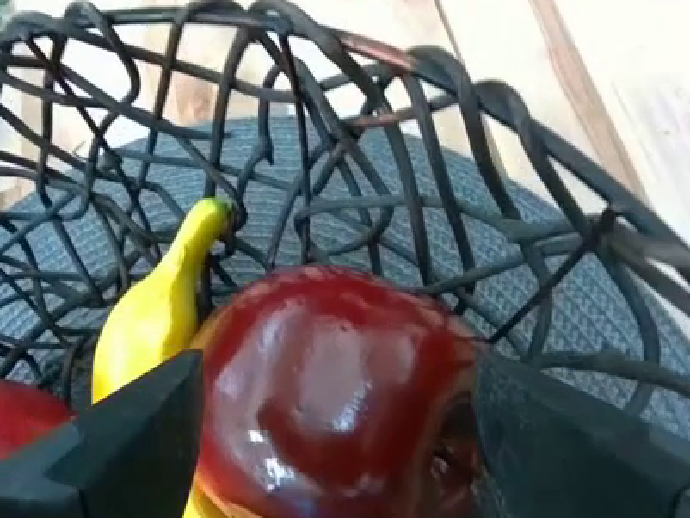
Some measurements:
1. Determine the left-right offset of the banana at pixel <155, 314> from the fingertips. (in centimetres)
left 4.6 cm
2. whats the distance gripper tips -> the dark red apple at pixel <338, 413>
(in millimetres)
14 mm
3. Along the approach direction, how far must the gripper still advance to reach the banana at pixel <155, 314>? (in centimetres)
3.9 cm
